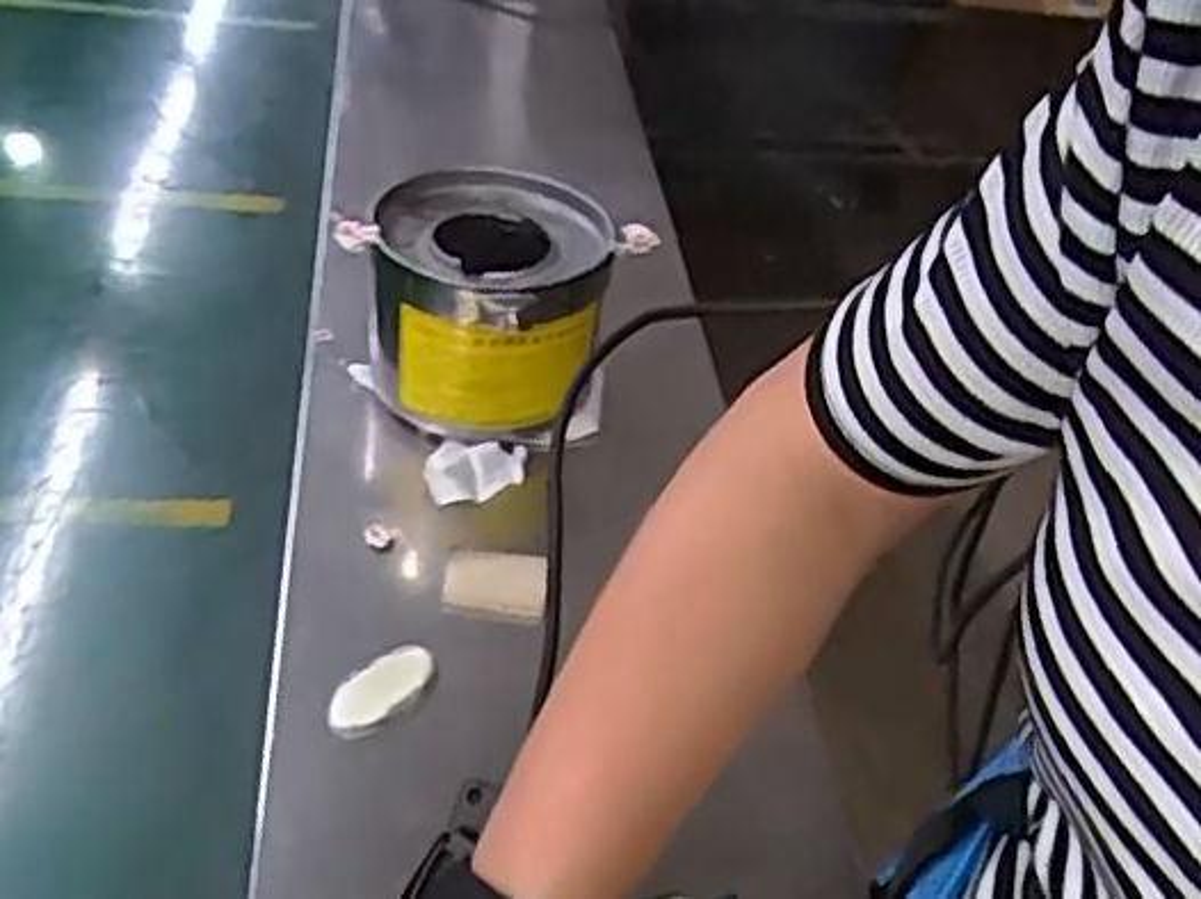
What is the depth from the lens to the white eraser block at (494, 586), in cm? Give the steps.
Opposite edges: (443, 579), (546, 591)
True size parallel to the image plane ≈ 5.6 cm
Size in pixels = √((546 − 443)² + (591 − 579)²) = 104 px
Focal length ≈ 1270 px
Depth = focal length × true size / size in pixels = 1270 × 5.6 / 104 = 68.4 cm
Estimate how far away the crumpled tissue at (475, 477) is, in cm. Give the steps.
Opposite edges: (423, 473), (524, 475)
True size parallel to the image plane ≈ 5.9 cm
Size in pixels = √((524 − 423)² + (475 − 473)²) = 101 px
Depth = focal length × true size / size in pixels = 1270 × 5.9 / 101 = 74.2 cm
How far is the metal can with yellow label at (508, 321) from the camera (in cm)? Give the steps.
Opposite edges: (492, 167), (492, 439)
True size parallel to the image plane ≈ 16.5 cm
Size in pixels = 439 − 167 = 272 px
Depth = focal length × true size / size in pixels = 1270 × 16.5 / 272 = 77.0 cm
